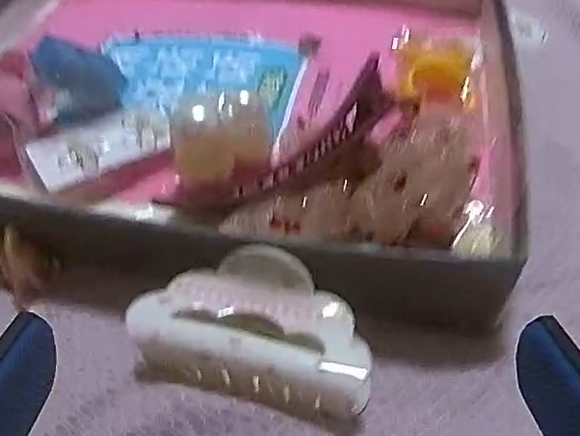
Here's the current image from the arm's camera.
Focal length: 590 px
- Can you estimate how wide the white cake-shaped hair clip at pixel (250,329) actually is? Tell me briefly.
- Approximately 4.8 cm.
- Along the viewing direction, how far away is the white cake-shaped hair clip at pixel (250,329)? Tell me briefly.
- Roughly 17.3 cm.
